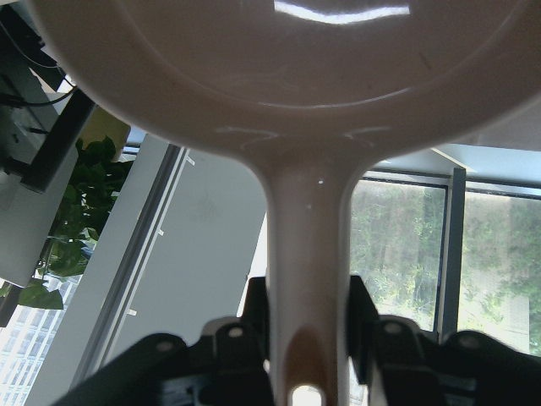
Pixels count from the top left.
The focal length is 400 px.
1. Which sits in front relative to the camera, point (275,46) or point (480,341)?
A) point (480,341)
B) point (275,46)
A)
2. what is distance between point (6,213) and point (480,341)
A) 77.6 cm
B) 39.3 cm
A)
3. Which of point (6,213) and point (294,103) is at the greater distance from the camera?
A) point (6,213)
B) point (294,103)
A)
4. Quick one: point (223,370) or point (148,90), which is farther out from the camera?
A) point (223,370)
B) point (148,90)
B)
